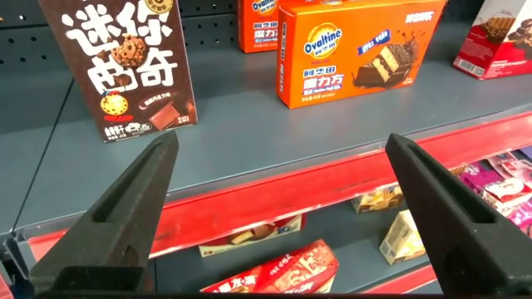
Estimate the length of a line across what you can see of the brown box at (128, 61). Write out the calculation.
Actual size ≈ 9.2 cm
Edges: (73, 71), (186, 52)
Size in pixels = √((186 − 73)² + (71 − 52)²) = 115 px
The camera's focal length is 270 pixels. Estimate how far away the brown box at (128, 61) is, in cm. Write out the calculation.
Distance from the camera = focal length × actual size / size in pixels = 270 × 9.2 / 115 = 21.6 cm
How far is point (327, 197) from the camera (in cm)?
25.5
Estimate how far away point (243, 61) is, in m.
0.427
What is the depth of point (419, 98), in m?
0.338
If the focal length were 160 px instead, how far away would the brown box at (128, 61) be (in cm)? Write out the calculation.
Distance from the camera = focal length × actual size / size in pixels = 160 × 9.2 / 115 = 12.8 cm
